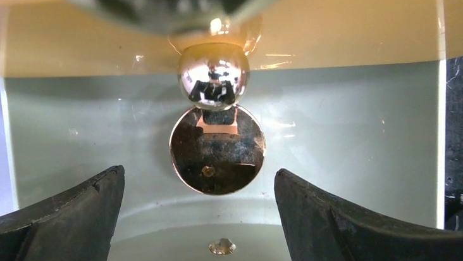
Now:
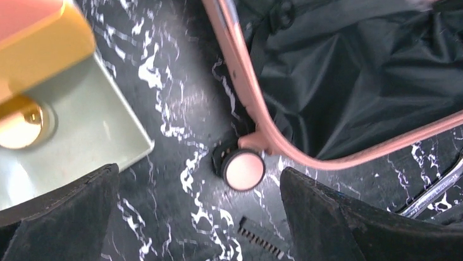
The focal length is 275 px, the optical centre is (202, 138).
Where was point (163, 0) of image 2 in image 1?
out of view
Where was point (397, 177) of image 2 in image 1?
out of view
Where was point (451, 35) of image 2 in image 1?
out of view
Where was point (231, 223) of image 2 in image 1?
out of view
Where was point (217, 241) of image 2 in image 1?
out of view
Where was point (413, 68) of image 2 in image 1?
out of view
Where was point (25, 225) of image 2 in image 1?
on the gripper
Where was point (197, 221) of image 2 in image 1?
out of view
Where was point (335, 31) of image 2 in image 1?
out of view
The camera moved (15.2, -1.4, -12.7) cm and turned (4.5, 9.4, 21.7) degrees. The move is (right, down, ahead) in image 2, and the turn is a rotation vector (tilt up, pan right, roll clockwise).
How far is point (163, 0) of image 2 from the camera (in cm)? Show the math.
In image 1: out of view, so can't triangulate
Estimated depth: about 36.3 cm
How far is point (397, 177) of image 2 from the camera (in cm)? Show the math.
In image 1: out of view, so can't triangulate
Estimated depth: about 40.6 cm
